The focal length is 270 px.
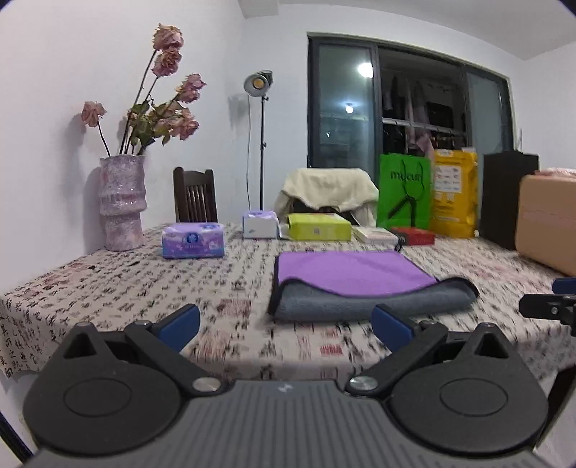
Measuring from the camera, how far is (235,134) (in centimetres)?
199.5

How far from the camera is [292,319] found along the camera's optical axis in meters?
0.307

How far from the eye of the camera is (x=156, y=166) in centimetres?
93.3

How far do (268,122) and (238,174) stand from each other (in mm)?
545

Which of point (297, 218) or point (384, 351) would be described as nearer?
point (384, 351)

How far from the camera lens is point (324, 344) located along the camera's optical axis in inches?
10.54

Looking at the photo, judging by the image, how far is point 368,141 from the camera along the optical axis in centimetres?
230.3

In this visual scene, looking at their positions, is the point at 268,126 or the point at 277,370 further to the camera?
the point at 268,126

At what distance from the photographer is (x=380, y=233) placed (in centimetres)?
76.6

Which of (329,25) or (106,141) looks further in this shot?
(329,25)

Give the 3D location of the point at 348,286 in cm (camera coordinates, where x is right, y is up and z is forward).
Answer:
(9.8, -7.4, 41.3)

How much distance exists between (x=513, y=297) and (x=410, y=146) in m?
3.382

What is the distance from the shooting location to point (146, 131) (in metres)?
0.574

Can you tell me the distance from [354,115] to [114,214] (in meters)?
2.269

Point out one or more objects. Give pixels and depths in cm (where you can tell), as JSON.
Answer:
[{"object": "tan case", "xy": [547, 227]}, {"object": "towel stand tissue packs", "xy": [192, 239], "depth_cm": 54.5}, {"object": "red box", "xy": [414, 236], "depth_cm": 69.9}, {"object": "yellow bag", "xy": [455, 194], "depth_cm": 80.4}, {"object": "green bag", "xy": [403, 191], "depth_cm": 83.7}, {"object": "lime box", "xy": [319, 227], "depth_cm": 74.4}]

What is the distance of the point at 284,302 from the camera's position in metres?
0.305

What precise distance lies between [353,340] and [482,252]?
2.004 feet

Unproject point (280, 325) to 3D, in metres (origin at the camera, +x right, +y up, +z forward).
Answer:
(-0.006, -0.101, 0.308)
